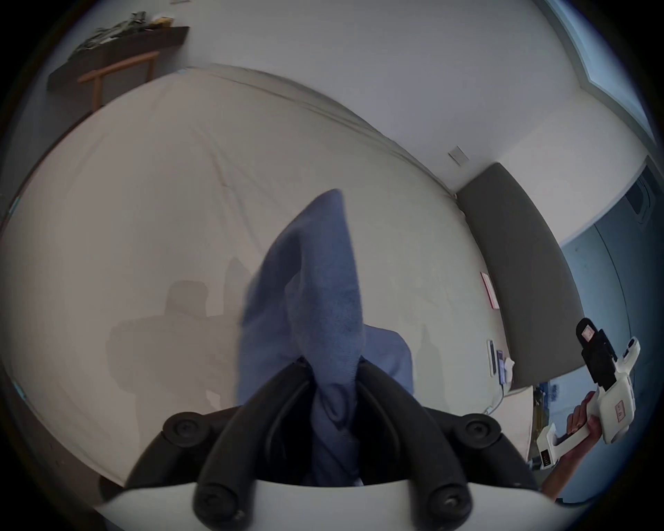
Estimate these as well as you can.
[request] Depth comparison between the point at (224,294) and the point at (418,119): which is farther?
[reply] The point at (418,119).
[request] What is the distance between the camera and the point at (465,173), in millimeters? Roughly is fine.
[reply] About 1218 millimeters.
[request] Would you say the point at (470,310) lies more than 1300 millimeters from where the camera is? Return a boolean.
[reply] False
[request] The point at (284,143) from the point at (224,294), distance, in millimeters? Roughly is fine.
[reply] About 425 millimeters.
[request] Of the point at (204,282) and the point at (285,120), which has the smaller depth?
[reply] The point at (204,282).
